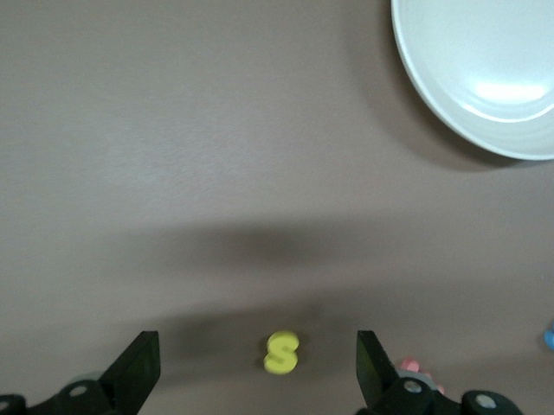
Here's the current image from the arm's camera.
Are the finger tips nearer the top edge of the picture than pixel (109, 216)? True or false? false
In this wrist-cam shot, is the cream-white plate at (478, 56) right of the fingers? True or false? true
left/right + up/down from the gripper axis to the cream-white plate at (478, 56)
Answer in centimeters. right: 14.8 cm, up: 16.3 cm
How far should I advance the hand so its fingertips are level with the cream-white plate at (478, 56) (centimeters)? roughly 8.1 cm
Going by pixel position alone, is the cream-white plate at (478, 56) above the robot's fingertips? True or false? true
